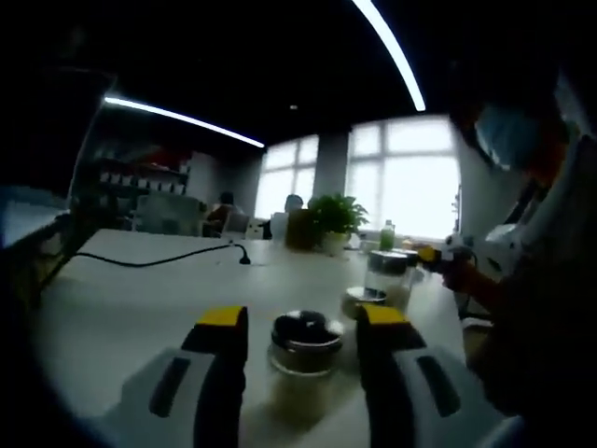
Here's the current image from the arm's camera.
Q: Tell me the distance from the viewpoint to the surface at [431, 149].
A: 2.11 m
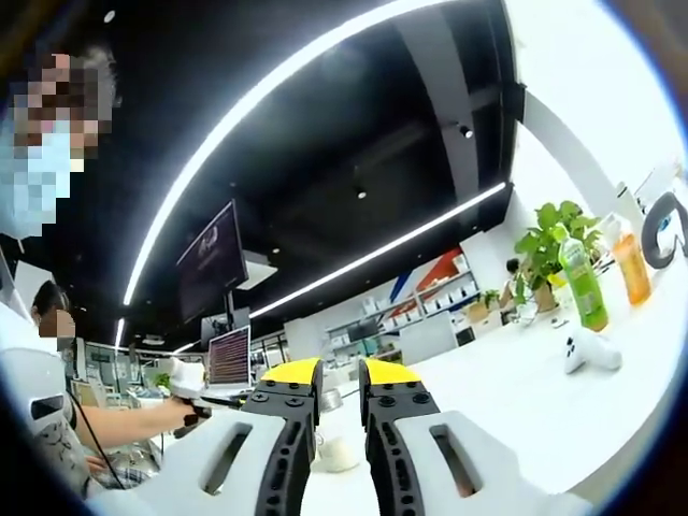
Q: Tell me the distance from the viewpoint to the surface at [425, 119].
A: 2.16 m
